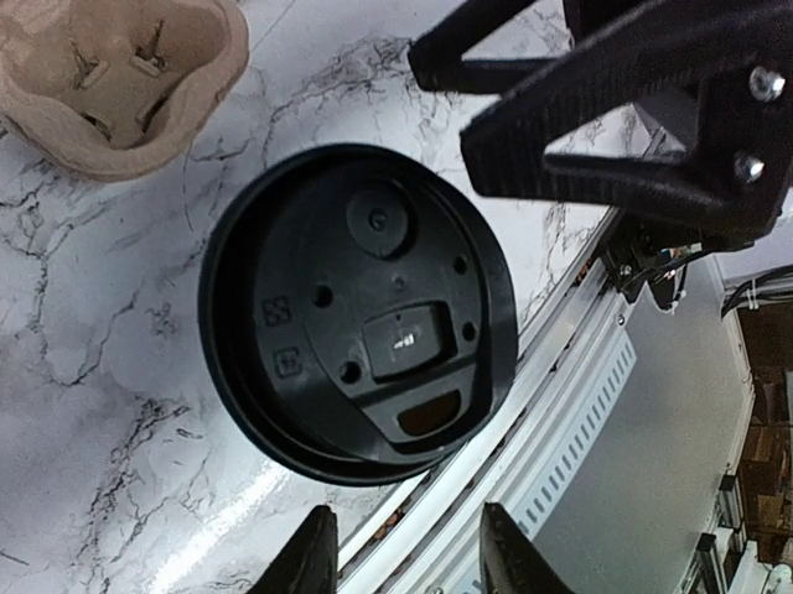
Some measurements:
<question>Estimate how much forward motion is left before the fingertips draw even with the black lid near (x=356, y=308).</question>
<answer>Estimated 1.6 cm.</answer>
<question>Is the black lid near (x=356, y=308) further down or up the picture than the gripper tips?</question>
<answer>The black lid near (x=356, y=308) is further up in the picture.</answer>
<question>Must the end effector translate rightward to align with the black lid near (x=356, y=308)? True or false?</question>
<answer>false</answer>
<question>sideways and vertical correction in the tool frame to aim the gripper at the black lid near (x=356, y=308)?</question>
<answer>You'd move 1.1 cm to the left and 5.0 cm up.</answer>
